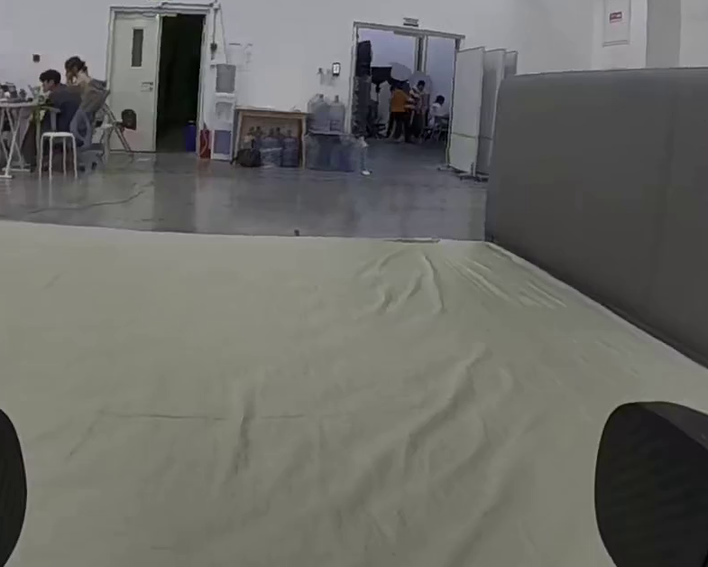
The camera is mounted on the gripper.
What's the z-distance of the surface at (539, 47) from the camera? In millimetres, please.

7388 mm.

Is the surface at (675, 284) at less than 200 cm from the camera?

Yes.

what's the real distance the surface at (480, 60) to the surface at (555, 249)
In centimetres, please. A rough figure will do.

606 cm.

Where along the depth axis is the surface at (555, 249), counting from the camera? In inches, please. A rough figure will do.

48 in.

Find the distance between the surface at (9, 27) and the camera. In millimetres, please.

5575 mm.

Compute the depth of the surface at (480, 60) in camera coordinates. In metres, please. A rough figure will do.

6.39 m.

